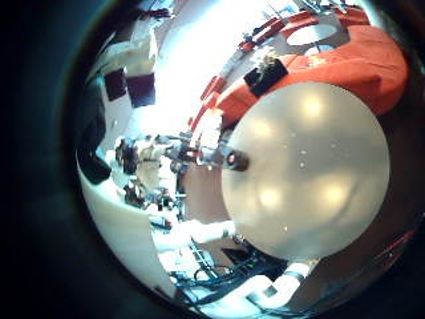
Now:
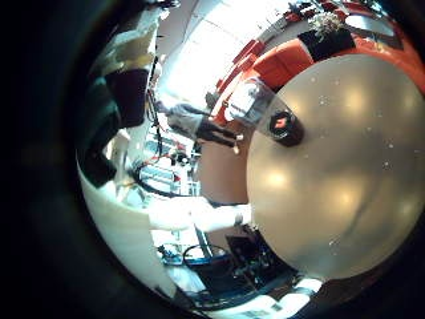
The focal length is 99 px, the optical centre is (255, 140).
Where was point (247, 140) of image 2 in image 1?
hidden
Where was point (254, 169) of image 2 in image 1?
[228, 192]
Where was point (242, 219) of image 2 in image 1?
[228, 231]
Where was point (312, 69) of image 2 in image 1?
[251, 110]
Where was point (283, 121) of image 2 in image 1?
[233, 157]
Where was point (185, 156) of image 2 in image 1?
[170, 199]
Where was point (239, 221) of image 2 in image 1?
[226, 232]
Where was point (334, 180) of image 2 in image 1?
[271, 184]
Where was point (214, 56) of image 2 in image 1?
[181, 96]
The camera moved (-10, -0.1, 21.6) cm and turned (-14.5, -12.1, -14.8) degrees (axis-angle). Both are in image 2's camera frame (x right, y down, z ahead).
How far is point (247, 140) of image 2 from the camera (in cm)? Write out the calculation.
In image 1: hidden, so can't triangulate
Estimated depth ≈ 200.6 cm
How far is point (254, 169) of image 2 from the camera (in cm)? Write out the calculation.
In image 1: (228, 192)
Lens distortion: too large to triangulate
Estimated depth ≈ 47.9 cm
